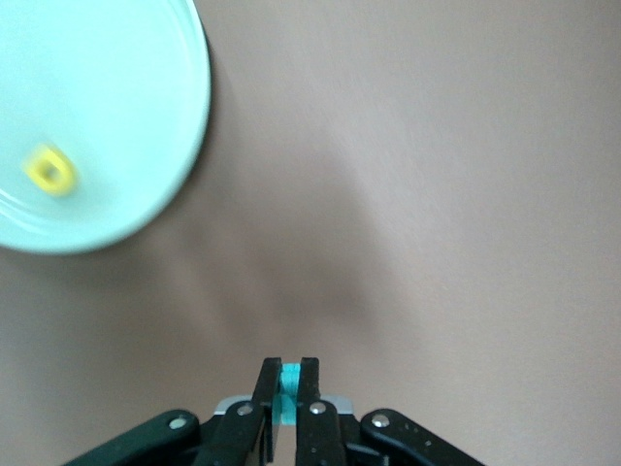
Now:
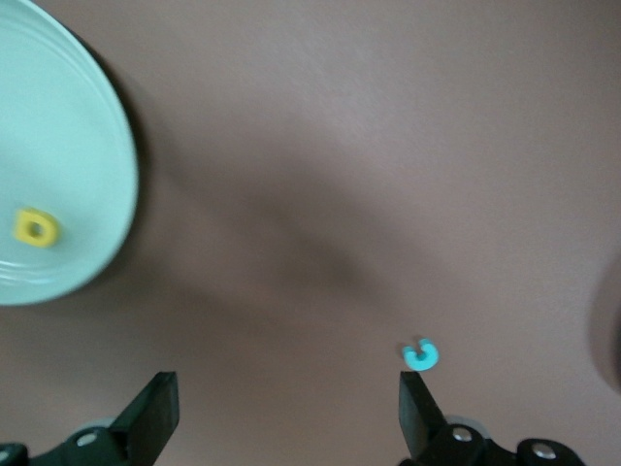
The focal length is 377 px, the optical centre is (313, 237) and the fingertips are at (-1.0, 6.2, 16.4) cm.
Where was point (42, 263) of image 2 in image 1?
[41, 209]
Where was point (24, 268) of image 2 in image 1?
[19, 206]
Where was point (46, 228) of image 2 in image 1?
[61, 175]
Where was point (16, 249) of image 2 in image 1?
[19, 182]
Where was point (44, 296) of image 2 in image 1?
[28, 245]
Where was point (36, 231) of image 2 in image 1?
[49, 174]
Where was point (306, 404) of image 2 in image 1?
out of view
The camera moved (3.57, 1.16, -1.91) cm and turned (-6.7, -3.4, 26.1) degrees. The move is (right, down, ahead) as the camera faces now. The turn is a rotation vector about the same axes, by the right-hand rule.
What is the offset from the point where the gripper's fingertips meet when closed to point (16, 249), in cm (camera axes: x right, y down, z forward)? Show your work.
In image 1: (19, 182)
Lens distortion: small
With the camera's turn undone = (19, 182) rotated by (6.7, 3.4, -26.1) degrees = (48, 267)
Shift in x = 48 − 16 = 32 px
Pixels from centre = 48 − 313 = -265 px
Depth = (focal length × move right − pixels from centre × move ahead) / shift = (377 × 3.57 − (-265) × (-1.91)) / 32 = (1345.89 − 506.15) / 32 = 839.74 / 32 = 26.2 cm
Right of the camera ≈ -20.9 cm
Down from the camera ≈ 0.8 cm
Offset = (right, down, depth) − fingertips = (-20.9, 0.8, 26.2) − (-1.0, 6.2, 16.4) = (-19.9, -5.4, 9.8) cm
Between the fingers? no
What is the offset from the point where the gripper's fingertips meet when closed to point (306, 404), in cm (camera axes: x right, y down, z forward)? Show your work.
In image 1: out of view, so can't triangulate
Depth ≈ 30.9 cm
Right of the camera = (x − centre x) × depth / focal length = (306 − 313) × 30.9 / 377 = -0.6 cm
Down from the camera = (y − centre y) × depth / focal length = (404 − 237) × 30.9 / 377 = 13.7 cm
Offset = (right, down, depth) − fingertips = (-0.6, 13.7, 30.9) − (-1.0, 6.2, 16.4) = (0.4, 7.5, 14.5) cm
Between the fingers? no
